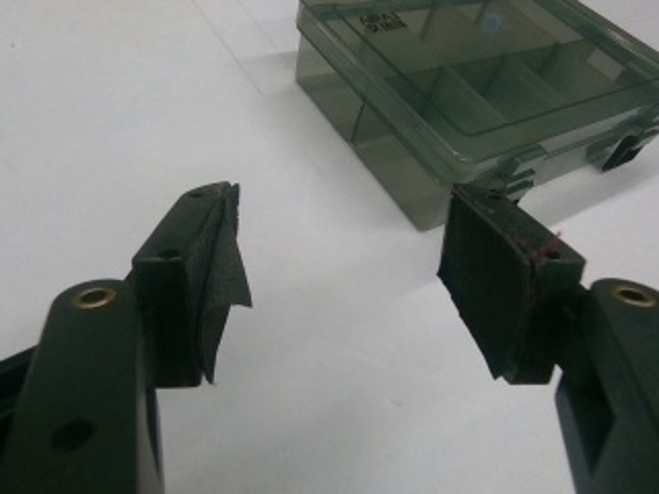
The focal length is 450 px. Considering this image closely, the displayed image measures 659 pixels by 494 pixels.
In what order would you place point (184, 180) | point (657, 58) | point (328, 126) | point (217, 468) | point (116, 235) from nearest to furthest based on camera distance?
point (217, 468) < point (116, 235) < point (184, 180) < point (328, 126) < point (657, 58)

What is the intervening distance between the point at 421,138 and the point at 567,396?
13.4cm

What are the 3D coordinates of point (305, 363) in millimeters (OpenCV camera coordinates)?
(-9, 43, 165)

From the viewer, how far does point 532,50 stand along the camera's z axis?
26.3cm

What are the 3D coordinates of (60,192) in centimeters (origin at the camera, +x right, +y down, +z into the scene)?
(-11.3, -2.3, 18.4)

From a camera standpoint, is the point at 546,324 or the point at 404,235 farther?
the point at 404,235

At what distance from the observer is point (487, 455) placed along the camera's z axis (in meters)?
0.16

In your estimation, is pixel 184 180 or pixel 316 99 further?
pixel 316 99

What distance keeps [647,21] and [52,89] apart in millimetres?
533

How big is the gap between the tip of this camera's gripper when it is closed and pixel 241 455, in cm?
8.4

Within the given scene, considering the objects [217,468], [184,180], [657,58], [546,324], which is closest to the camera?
[546,324]

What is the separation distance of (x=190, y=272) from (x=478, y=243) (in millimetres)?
59

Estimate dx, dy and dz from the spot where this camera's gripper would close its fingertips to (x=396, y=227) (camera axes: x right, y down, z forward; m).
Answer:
(0.030, -0.005, 0.106)

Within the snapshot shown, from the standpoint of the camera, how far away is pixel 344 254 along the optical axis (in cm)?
19.8

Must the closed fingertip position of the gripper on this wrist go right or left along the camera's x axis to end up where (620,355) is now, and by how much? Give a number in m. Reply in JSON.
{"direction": "right", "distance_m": 0.039}

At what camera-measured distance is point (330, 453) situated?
14.8 cm

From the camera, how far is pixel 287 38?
0.29 m

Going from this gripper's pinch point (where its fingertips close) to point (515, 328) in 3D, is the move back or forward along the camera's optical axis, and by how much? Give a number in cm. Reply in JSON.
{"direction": "back", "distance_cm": 2.4}

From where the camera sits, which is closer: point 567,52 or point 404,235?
point 404,235

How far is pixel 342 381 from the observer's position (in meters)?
0.16

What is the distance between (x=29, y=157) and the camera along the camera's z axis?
19.1cm

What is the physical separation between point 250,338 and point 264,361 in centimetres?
1.0

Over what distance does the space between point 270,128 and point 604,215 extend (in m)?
0.19

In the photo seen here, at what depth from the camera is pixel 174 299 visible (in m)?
0.08

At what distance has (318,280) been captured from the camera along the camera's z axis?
0.19 meters

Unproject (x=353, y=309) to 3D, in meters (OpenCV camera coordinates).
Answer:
(0.009, 0.026, 0.182)
